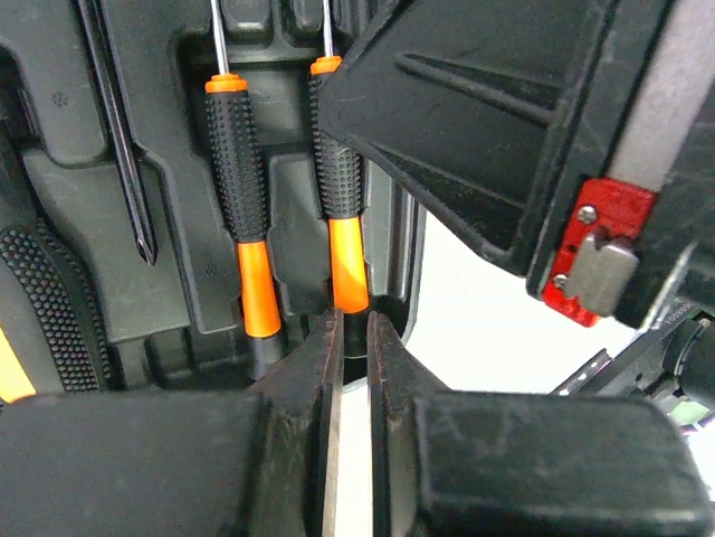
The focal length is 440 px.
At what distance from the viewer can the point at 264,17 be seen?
11.2cm

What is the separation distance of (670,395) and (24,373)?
1.112 feet

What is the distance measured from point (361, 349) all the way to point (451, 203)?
0.08 metres

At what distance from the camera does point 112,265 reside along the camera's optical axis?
120mm

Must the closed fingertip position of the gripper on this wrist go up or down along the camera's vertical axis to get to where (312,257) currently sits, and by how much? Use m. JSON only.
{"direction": "up", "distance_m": 0.021}

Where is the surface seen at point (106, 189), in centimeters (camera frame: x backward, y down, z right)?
(-11.1, -2.1, -6.4)

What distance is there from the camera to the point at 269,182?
126mm

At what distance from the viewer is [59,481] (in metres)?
0.03

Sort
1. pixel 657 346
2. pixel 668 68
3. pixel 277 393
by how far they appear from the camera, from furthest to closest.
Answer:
pixel 657 346 > pixel 277 393 > pixel 668 68

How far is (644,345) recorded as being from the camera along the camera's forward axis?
262 mm

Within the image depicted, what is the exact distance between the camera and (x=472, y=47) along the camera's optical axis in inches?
3.07

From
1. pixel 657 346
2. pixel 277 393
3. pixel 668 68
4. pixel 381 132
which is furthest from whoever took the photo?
pixel 657 346

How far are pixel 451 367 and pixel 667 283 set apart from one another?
17.4 cm

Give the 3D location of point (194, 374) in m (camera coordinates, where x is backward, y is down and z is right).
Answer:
(-0.155, 0.037, -0.058)

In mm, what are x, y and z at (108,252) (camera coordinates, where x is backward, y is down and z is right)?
(-118, -5, -68)

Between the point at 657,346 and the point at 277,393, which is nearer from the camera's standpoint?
the point at 277,393

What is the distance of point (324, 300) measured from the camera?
0.15 m

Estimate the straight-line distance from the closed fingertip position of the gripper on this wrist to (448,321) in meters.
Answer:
0.07

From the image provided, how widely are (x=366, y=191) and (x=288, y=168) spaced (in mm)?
25

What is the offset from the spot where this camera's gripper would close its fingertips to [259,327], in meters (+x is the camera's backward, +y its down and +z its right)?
(0.013, 0.001, -0.028)

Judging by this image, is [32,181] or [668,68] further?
[32,181]

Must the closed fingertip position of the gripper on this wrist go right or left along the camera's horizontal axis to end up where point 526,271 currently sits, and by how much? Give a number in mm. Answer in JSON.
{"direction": "right", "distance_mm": 27}

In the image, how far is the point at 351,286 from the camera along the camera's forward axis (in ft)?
0.46

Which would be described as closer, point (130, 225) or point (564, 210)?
point (564, 210)

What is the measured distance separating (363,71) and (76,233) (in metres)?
0.08

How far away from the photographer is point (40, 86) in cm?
9.5

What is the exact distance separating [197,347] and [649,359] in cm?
26.0
